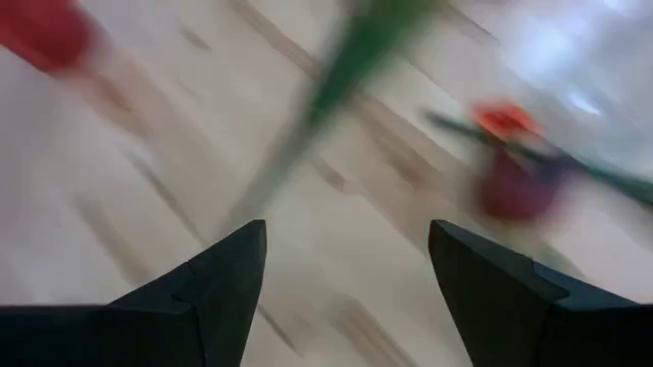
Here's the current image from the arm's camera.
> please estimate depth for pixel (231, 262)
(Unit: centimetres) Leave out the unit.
7.4
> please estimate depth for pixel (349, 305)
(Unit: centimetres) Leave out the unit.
18.0
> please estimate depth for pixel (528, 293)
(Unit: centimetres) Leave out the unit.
6.3
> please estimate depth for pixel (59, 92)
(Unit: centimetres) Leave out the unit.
22.4
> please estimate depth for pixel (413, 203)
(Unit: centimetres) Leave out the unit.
19.4
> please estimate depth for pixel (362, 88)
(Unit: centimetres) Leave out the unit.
21.6
